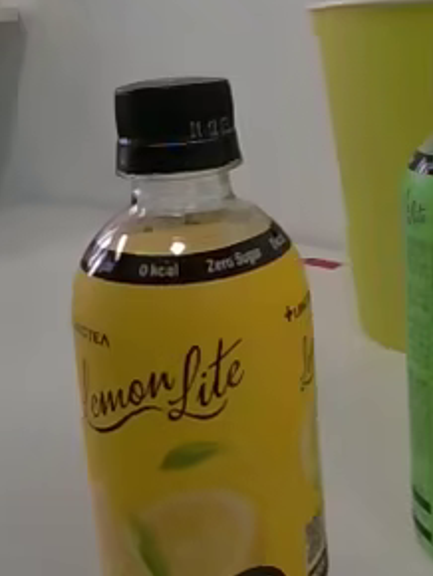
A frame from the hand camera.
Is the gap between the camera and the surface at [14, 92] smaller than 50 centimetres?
no
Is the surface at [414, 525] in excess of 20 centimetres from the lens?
yes
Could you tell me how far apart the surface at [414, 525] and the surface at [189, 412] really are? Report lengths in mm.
approx. 208 millimetres
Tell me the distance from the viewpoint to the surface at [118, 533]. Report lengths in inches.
approx. 8.0 inches
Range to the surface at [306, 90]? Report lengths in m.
approx. 0.726 metres
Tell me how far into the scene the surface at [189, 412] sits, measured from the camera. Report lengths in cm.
approx. 18.5 centimetres
